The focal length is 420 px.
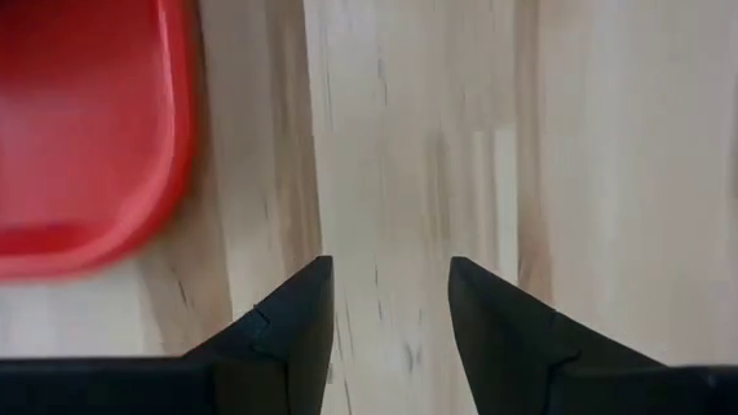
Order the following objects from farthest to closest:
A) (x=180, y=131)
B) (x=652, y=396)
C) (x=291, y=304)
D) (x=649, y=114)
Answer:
(x=649, y=114)
(x=180, y=131)
(x=291, y=304)
(x=652, y=396)

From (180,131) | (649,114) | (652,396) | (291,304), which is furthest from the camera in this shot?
(649,114)

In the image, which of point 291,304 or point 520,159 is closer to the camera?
point 291,304

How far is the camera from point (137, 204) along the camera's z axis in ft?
0.545

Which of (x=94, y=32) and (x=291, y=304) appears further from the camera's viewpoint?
(x=94, y=32)

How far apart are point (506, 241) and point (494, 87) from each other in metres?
0.067

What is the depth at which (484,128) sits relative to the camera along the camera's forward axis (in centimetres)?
18.2

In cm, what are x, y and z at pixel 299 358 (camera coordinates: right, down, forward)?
(-1.1, 2.4, 6.7)

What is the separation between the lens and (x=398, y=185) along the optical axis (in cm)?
18.5

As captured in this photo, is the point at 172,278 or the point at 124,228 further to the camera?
the point at 172,278

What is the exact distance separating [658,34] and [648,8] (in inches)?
0.46

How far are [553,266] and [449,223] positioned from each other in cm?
5.2

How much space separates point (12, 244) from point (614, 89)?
0.265 meters

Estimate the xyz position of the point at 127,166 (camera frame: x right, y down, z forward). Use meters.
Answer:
(-0.106, -0.018, 0.179)

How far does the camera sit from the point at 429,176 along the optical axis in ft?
0.604

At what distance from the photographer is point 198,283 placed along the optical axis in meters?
0.190

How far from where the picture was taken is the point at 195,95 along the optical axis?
0.585ft

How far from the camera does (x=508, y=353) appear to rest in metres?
0.073

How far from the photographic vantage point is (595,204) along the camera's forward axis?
187 millimetres

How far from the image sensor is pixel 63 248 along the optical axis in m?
0.168

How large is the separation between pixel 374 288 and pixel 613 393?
0.478 feet

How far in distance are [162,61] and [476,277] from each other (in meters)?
0.141

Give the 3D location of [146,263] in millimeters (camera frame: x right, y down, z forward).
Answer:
(-102, 25, 188)
